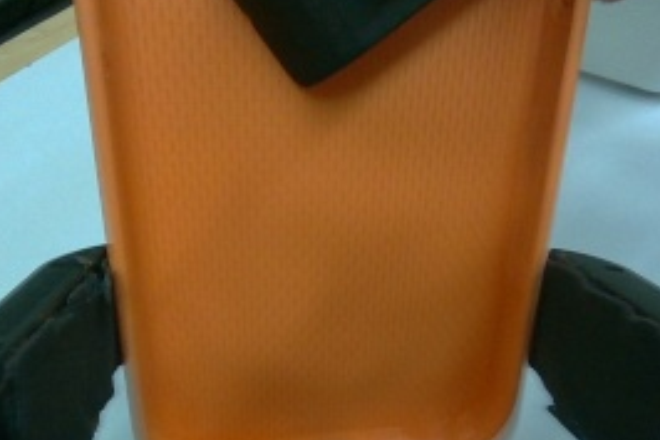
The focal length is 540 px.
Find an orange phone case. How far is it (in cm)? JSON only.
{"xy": [331, 210], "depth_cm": 9.1}
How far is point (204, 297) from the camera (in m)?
0.095
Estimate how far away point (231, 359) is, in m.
0.098
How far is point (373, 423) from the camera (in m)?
0.102
